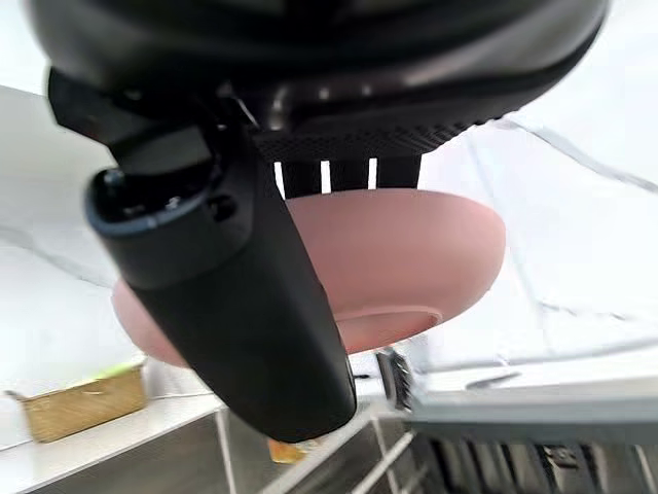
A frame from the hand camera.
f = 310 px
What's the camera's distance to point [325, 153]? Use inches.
3.3
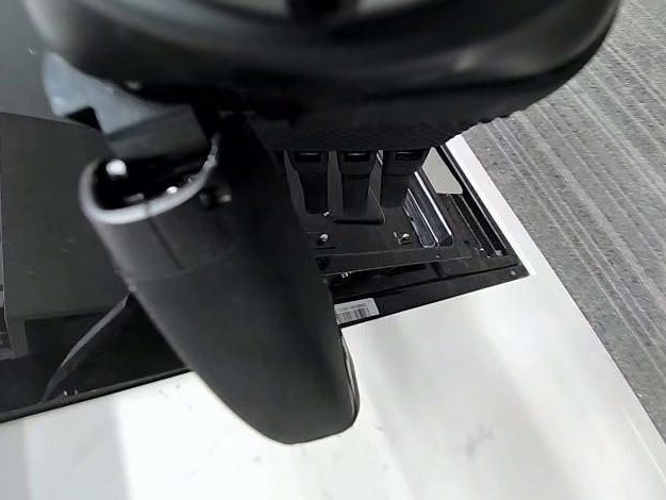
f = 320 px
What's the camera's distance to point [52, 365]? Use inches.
5.1
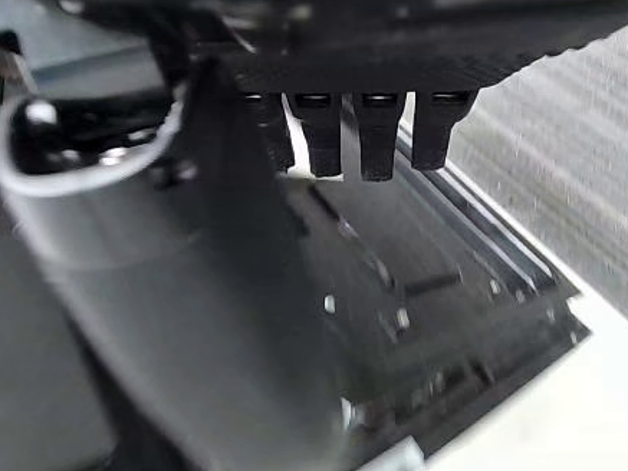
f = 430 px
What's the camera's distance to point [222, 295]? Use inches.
2.3
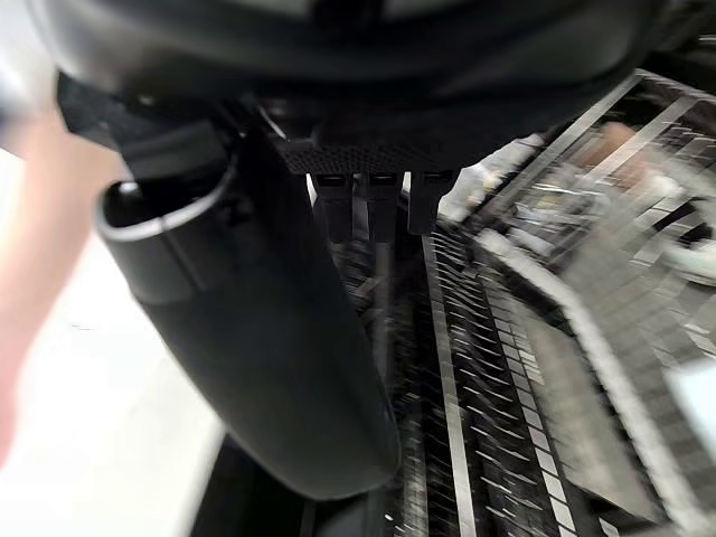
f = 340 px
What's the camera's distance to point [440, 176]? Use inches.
4.4
